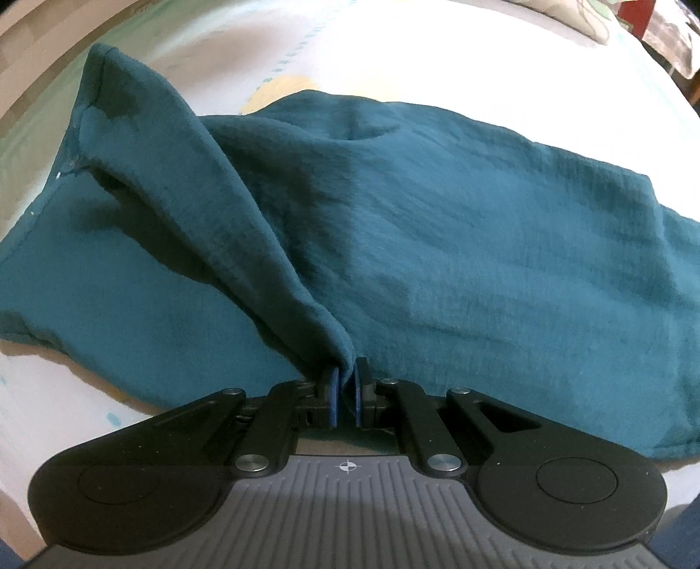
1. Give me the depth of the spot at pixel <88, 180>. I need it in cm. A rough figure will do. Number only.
16
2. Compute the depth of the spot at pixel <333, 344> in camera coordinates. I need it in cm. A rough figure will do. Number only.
13
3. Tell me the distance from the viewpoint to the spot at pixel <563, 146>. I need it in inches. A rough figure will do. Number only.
7
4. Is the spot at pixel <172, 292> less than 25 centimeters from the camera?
yes
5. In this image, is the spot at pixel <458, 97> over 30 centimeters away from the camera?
no
